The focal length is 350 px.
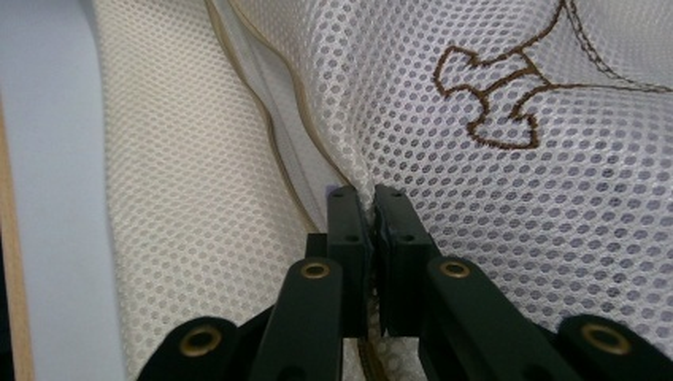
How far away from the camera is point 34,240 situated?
13.8 cm

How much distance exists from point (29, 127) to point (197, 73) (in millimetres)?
81

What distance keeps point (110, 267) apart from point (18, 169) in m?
0.067

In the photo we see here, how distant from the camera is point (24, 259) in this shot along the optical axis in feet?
0.441

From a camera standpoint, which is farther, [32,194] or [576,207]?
[32,194]

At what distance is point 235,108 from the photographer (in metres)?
0.170

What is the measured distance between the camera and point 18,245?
0.137 metres

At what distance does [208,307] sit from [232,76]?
11.7 centimetres

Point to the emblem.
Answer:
(499, 91)

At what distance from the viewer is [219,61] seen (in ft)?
0.594

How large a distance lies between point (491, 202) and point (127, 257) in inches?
5.23

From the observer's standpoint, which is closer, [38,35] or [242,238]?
[242,238]

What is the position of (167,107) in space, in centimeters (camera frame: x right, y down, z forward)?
(-8.4, -4.1, 17.1)

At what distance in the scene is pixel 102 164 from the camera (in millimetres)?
157

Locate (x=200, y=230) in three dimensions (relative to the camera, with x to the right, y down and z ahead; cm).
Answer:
(-5.2, 1.6, 13.2)

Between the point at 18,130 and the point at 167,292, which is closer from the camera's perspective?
the point at 167,292

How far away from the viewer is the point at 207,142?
16.3cm

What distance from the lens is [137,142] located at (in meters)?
0.162
